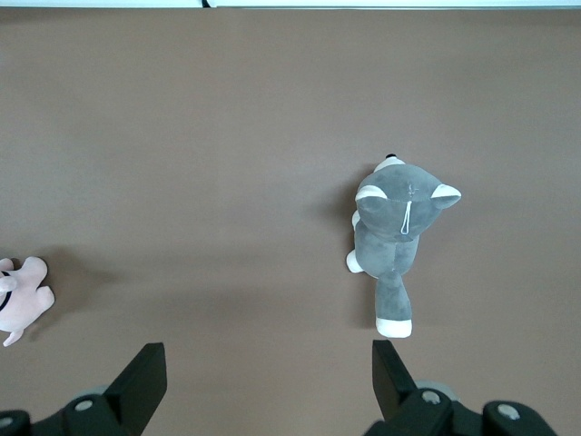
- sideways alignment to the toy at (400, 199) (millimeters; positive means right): +156
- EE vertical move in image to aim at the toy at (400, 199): up
